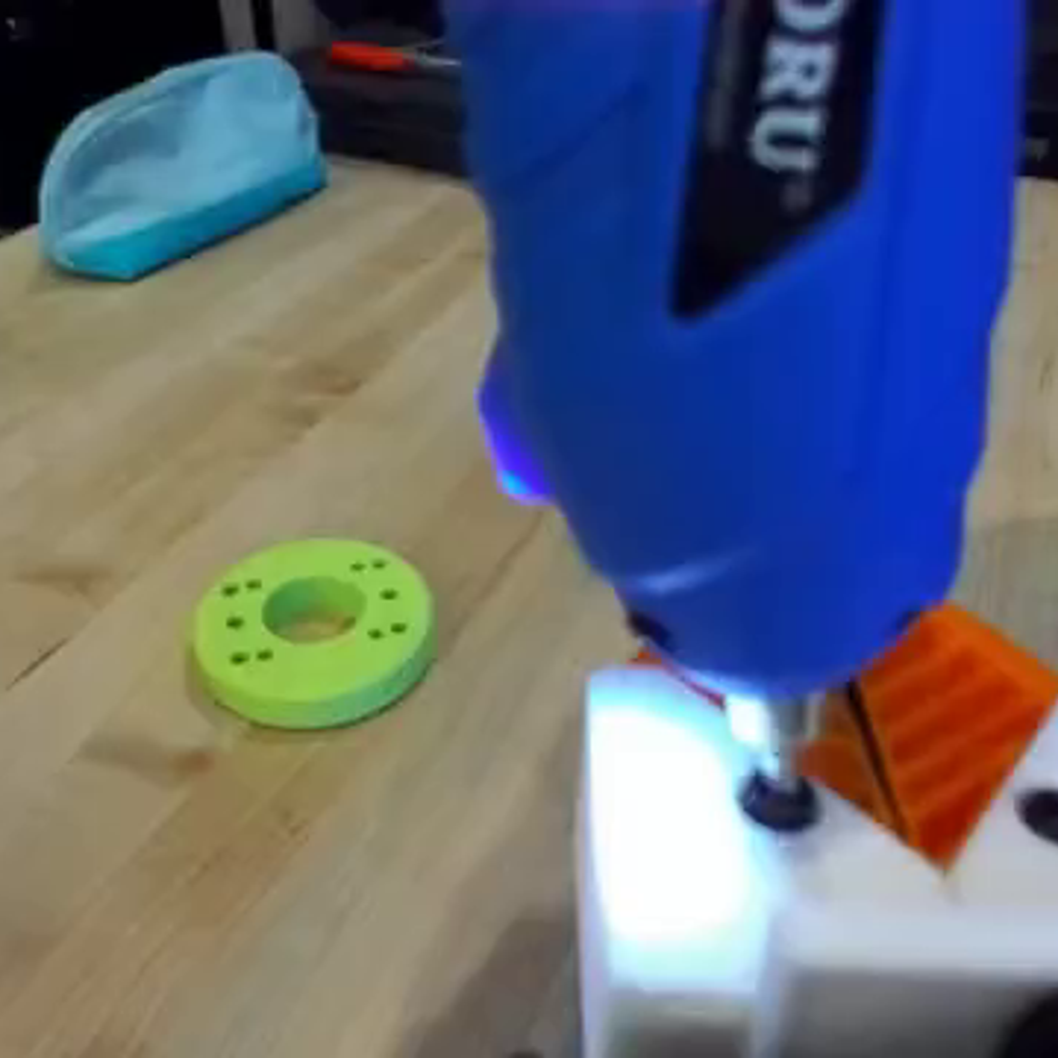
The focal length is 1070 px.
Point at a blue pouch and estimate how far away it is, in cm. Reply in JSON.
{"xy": [186, 157], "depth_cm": 68.3}
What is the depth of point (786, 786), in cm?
11.4
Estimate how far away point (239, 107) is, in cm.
71.1
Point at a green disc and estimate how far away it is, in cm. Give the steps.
Pixel: (312, 621)
Opposite edges: (192, 634), (433, 634)
Span in pixels = 433 - 192 = 241 px
Physical span ≈ 8.7 cm
Depth = focal length × physical span / span in pixels = 1070 × 8.7 / 241 = 38.6 cm
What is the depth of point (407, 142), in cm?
80.9
